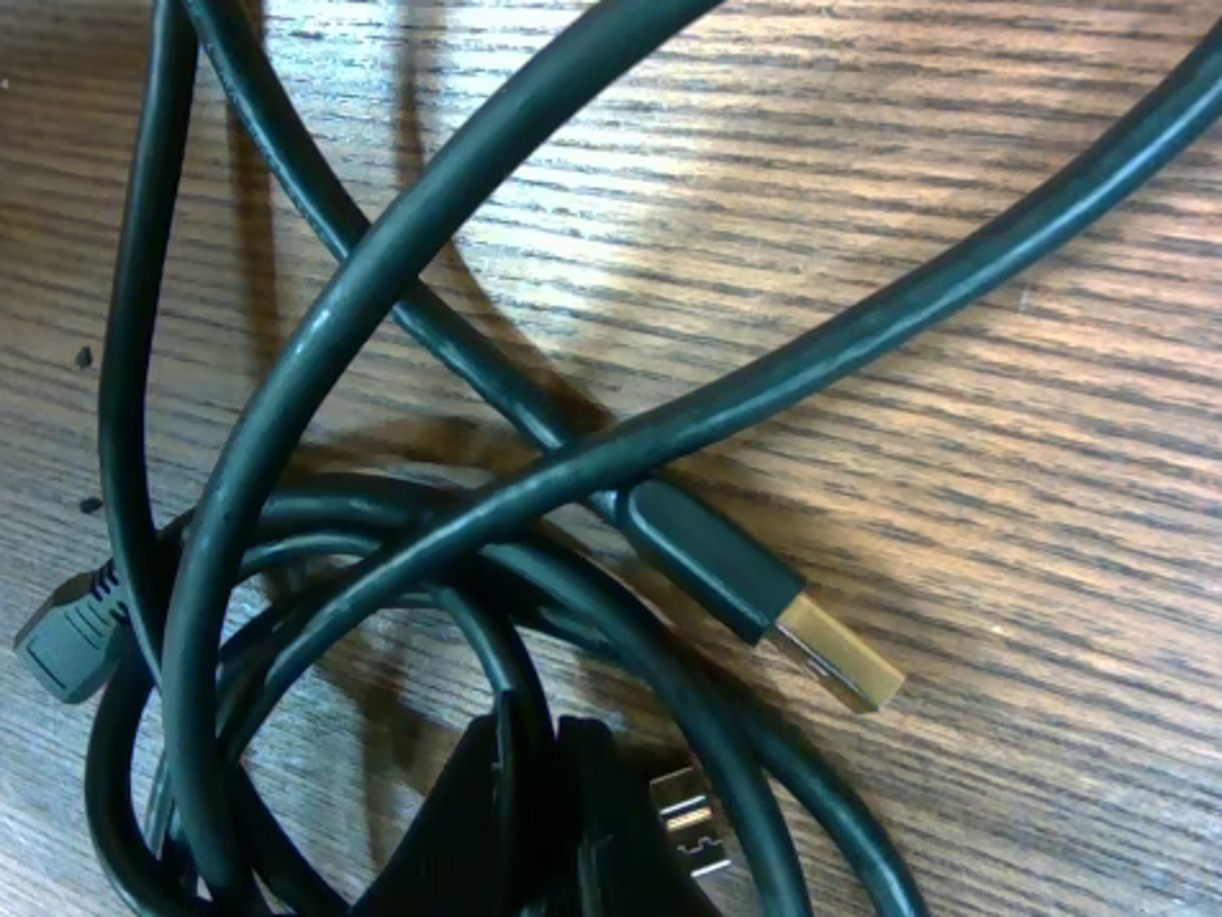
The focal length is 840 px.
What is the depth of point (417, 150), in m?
0.100
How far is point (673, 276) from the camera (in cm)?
9.2
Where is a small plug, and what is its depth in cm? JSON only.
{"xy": [75, 638], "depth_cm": 12.2}
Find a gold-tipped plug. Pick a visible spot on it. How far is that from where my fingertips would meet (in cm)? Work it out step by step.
Where the fingertips would meet: at (542, 758), depth ≈ 9.5 cm
Gold-tipped plug: at (812, 635), depth ≈ 8.7 cm
Forward = object depth - fingertip depth = 8.7 - 9.5 = -0.8 cm
Right of the fingertips ≈ 2.8 cm
Down from the fingertips ≈ -1.6 cm
Distance = √(forward² + right² + down²) = √((-0.8)² + 2.8² + (-1.6)²) = 3.3 cm
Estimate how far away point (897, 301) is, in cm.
8.0
